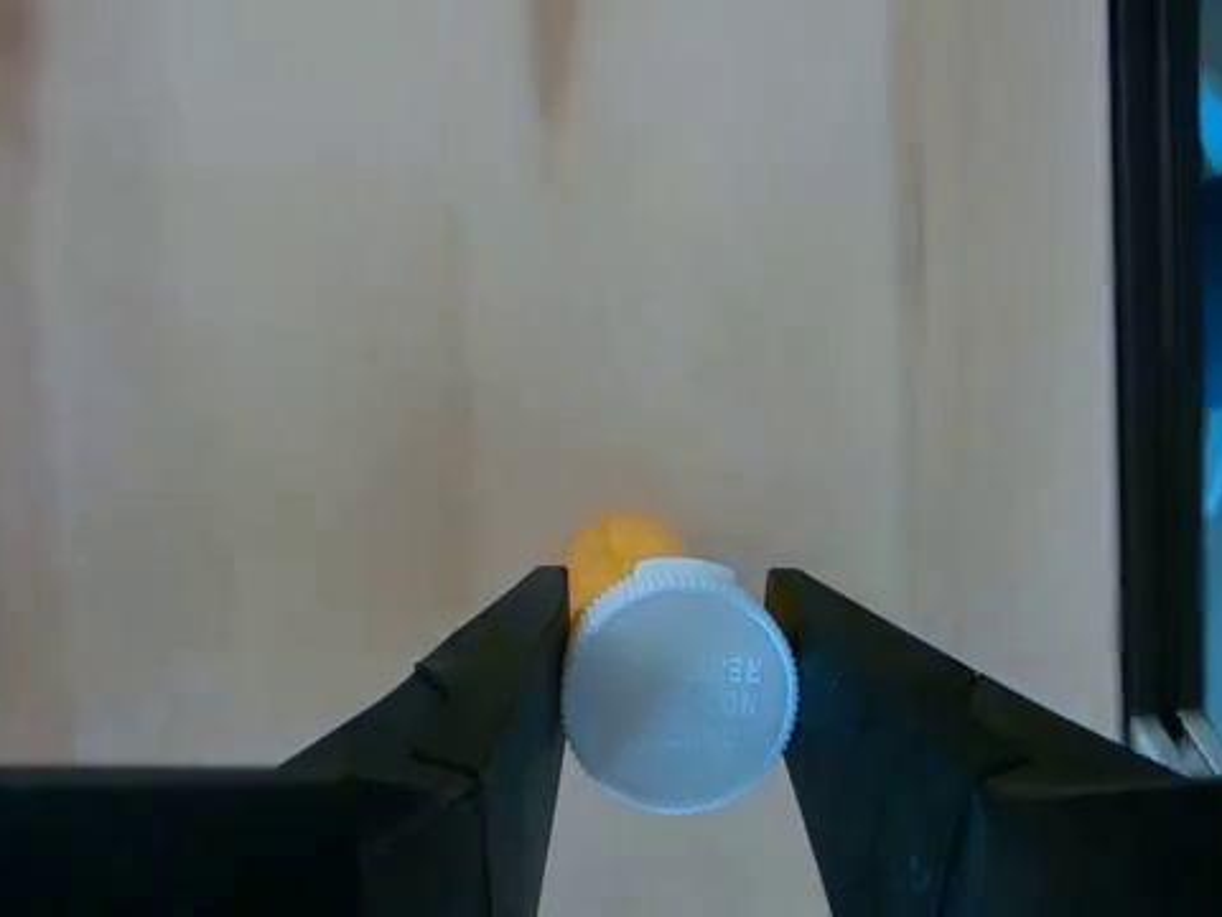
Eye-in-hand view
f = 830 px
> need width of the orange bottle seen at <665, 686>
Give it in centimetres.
2.4 centimeters.
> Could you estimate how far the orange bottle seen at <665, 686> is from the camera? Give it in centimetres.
8.6 centimeters.
